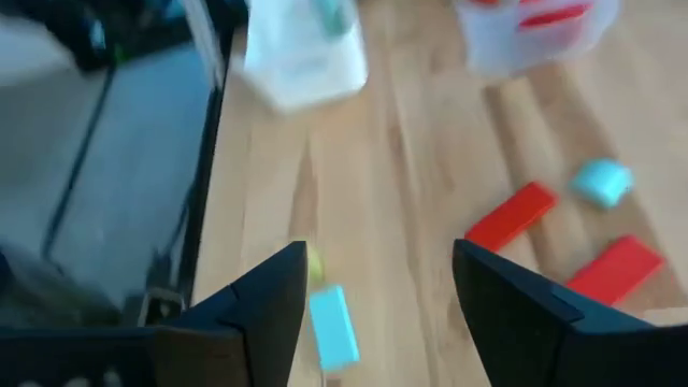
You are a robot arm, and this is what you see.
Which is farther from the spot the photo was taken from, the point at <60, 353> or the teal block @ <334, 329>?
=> It's the teal block @ <334, 329>.
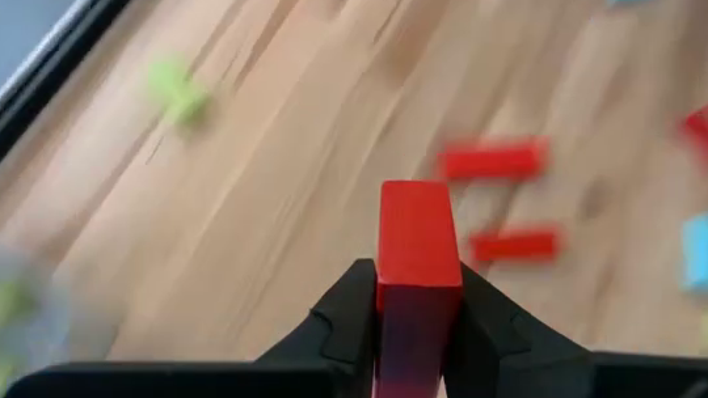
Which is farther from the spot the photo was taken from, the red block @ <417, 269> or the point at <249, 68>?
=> It's the point at <249, 68>.
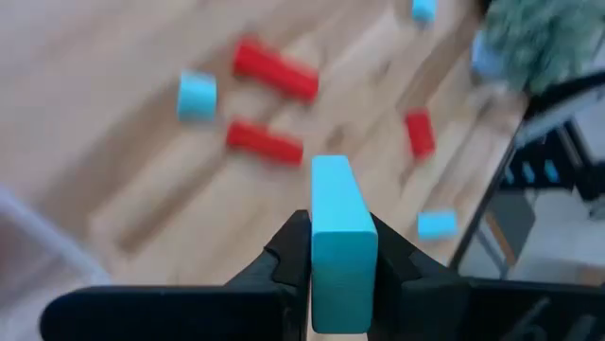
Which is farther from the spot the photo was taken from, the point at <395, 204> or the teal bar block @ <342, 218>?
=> It's the point at <395, 204>.
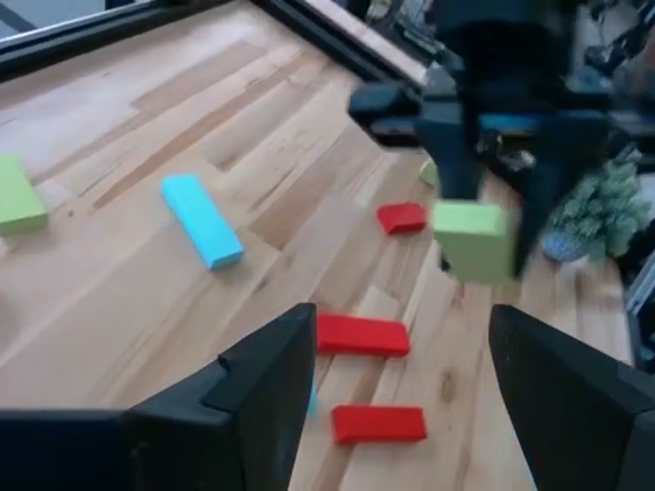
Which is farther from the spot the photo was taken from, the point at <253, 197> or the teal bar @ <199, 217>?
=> It's the point at <253, 197>.
